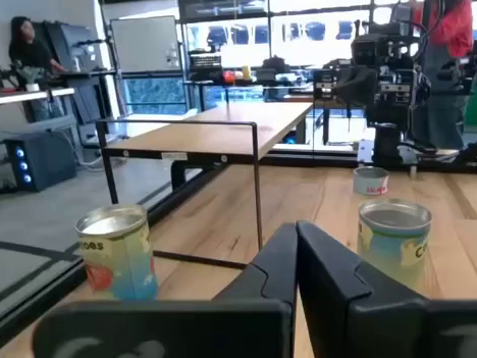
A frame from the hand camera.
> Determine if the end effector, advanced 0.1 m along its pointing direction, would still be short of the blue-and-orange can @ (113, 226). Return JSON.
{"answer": true}
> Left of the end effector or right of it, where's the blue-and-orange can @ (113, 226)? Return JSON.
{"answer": "left"}
